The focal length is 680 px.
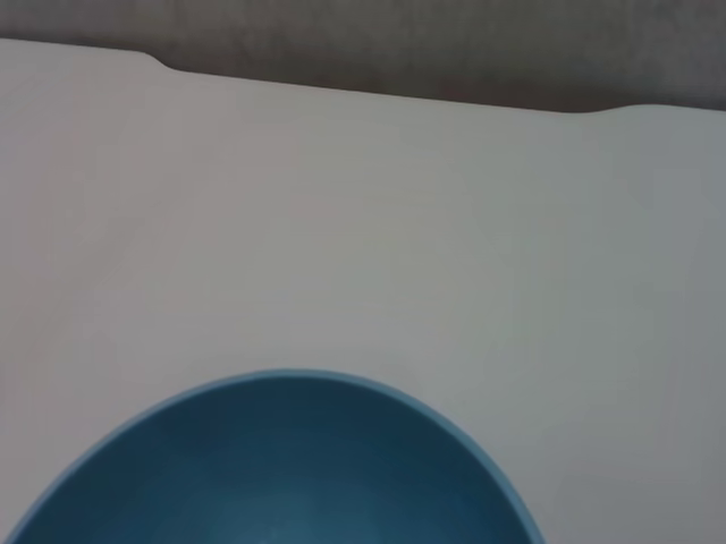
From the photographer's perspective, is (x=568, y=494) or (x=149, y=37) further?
(x=149, y=37)

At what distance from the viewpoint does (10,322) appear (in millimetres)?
349

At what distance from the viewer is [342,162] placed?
449mm

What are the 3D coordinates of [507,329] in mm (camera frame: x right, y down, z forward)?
(65, 27, 328)

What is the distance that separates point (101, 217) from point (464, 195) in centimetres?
21.8

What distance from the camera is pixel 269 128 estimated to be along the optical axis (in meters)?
0.485

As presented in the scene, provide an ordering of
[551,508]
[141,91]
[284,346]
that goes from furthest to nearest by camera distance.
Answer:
[141,91] → [284,346] → [551,508]

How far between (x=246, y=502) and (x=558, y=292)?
0.599 feet

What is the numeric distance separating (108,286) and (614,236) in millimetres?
274

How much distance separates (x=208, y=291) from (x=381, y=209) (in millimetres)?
114

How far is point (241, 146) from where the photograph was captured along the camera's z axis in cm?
46.9

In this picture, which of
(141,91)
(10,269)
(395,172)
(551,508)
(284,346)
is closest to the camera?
(551,508)

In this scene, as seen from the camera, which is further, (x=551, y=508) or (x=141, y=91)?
(x=141, y=91)

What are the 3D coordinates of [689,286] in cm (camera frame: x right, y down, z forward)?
(15.8, 0.6, 34.5)

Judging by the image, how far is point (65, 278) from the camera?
1.225 feet

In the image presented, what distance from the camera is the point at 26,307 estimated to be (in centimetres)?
35.7

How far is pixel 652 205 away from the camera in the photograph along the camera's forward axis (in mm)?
396

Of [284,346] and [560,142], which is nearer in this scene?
[284,346]

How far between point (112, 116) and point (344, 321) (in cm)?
28.5

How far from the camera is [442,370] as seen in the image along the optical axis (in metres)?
0.311

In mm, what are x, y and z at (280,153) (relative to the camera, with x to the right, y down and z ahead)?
(-60, -80, 460)

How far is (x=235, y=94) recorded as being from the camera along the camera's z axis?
1.724ft

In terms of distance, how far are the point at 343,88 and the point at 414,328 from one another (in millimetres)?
294
